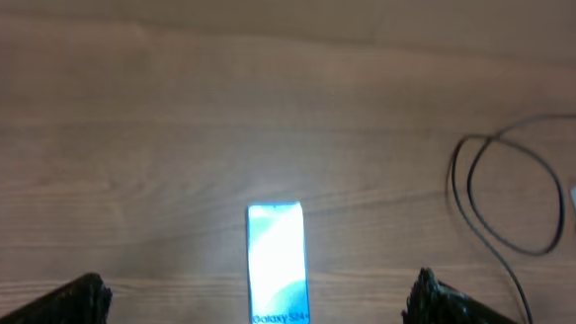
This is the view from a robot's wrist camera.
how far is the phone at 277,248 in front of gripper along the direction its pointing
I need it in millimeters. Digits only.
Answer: 267
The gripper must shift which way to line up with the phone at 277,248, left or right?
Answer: right
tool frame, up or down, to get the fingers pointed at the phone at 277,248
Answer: down
